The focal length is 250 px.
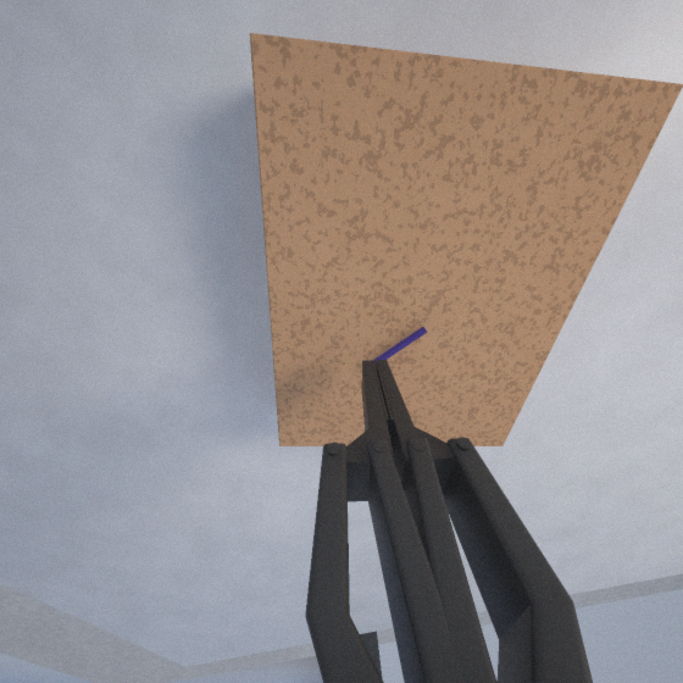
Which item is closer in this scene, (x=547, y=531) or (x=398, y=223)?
(x=398, y=223)

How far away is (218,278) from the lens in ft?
0.563

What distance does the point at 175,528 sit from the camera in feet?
0.991

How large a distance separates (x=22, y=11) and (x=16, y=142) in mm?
56

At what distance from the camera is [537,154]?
0.115m

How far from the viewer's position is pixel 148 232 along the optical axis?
6.16 inches

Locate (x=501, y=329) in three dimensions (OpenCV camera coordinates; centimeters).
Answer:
(9.9, -0.7, 15.6)

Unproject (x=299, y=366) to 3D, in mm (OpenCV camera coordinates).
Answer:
(-27, 16, 160)

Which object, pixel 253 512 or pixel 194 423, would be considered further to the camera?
pixel 253 512

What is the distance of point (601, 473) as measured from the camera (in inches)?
11.64

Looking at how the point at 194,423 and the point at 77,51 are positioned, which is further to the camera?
the point at 194,423

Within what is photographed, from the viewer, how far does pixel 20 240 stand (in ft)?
0.509

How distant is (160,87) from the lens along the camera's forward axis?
127 mm

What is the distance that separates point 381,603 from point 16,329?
0.606 meters

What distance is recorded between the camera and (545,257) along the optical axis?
0.449 feet

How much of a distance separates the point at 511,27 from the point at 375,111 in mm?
93

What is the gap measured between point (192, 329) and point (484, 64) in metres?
0.216
